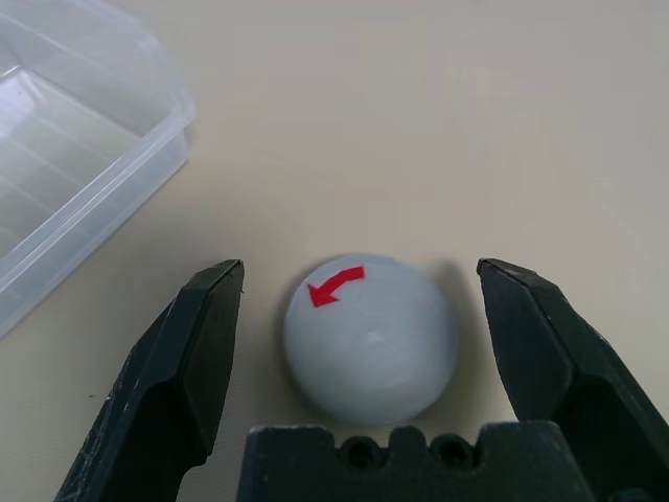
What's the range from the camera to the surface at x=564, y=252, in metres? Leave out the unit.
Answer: 0.138
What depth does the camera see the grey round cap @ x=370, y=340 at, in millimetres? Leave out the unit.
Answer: 118
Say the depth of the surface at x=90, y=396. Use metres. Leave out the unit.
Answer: 0.117
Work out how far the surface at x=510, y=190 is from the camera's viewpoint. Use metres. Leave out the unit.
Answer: 0.150
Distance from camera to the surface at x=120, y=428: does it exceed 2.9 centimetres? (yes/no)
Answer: yes
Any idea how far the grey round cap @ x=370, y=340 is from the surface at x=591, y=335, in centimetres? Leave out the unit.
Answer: 5.5
